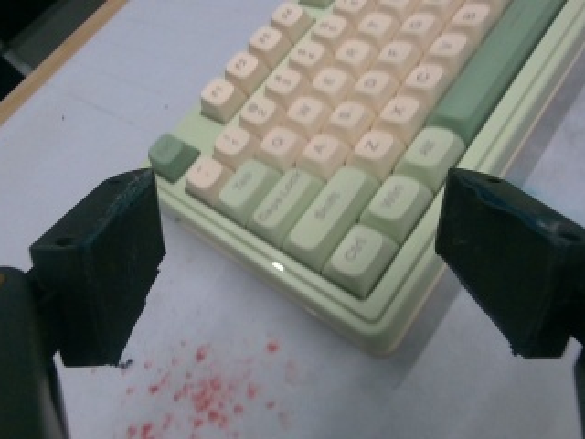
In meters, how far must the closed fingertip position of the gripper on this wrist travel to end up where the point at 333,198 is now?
0.041

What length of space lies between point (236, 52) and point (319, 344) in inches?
8.21

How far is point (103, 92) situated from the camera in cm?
30.7

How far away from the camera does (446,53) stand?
0.163 m

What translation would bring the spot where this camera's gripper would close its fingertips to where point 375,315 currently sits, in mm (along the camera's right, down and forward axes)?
(25, 35, 20)

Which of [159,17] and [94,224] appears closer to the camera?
[94,224]

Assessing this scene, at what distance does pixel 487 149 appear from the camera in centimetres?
14.6

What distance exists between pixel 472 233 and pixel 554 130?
10.2 centimetres

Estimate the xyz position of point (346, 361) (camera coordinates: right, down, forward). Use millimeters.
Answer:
(20, 52, 145)

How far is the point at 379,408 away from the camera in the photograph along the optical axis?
0.133 m

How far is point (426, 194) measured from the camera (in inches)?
5.51

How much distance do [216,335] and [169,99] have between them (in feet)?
0.576

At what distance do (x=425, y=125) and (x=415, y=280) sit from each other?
62 mm

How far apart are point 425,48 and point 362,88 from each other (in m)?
0.034

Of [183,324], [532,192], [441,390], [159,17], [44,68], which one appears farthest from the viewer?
[44,68]

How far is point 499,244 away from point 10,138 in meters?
0.373

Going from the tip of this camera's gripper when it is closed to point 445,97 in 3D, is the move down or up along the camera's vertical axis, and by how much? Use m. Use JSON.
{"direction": "up", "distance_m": 0.042}

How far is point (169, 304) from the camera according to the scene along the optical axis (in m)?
0.183

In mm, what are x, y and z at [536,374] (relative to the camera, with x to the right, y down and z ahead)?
(76, 48, 124)

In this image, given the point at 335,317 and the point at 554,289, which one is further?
the point at 335,317

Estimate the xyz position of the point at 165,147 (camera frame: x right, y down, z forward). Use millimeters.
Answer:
(-58, -33, 181)

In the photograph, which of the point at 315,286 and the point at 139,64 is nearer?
the point at 315,286

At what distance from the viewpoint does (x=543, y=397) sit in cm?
12.1

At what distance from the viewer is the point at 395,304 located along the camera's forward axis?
0.130 metres

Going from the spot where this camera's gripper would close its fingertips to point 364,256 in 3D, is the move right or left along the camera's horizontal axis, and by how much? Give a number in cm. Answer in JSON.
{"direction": "right", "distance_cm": 2.2}

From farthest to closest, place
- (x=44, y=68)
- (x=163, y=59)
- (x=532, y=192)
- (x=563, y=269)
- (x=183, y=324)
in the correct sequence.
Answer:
(x=44, y=68) → (x=163, y=59) → (x=183, y=324) → (x=532, y=192) → (x=563, y=269)

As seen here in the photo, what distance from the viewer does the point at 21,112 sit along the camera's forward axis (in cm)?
33.9
